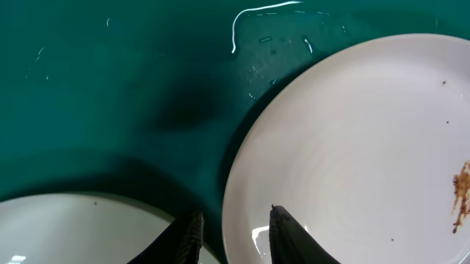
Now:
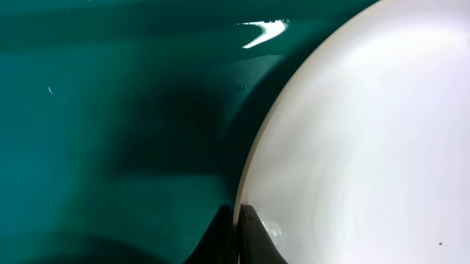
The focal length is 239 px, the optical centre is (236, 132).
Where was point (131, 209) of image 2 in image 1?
[164, 137]
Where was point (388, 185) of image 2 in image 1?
[387, 140]
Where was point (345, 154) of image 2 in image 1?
[353, 107]
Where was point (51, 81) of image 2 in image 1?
[109, 16]
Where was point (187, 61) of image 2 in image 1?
[227, 10]
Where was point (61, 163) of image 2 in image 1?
[109, 90]
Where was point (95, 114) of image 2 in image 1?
[144, 48]
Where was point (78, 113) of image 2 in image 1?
[129, 46]
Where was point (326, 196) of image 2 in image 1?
[333, 142]
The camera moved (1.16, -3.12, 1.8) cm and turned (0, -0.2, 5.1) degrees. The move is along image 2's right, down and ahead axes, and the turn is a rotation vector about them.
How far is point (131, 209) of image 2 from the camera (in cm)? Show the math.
Same point in image 1: (164, 137)
Lens distortion: small
Without the rotation = (164, 137) rotated by (0, 0.2, -5.1) degrees = (166, 143)
Shift in y = 143 - 209 = -66 px
Pixels from centre = 143 - 132 = 11 px
Depth = (focal length * move down - pixels from centre * move ahead) / shift = (239 * (-3.12) - 11 * 1.8) / (-66) = (-745.68 - 19.8) / (-66) = -765.48 / (-66) = 11.6 cm
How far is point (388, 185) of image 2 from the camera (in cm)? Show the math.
Same point in image 1: (387, 140)
Lens distortion: small
Without the rotation = (387, 140) rotated by (0, 0.2, -5.1) degrees = (388, 126)
Shift in y = 126 - 185 = -59 px
Pixels from centre = 126 - 132 = -6 px
Depth = (focal length * move down - pixels from centre * move ahead) / shift = (239 * (-3.12) - (-6) * 1.8) / (-59) = (-745.68 - (-10.8)) / (-59) = -734.88 / (-59) = 12.5 cm
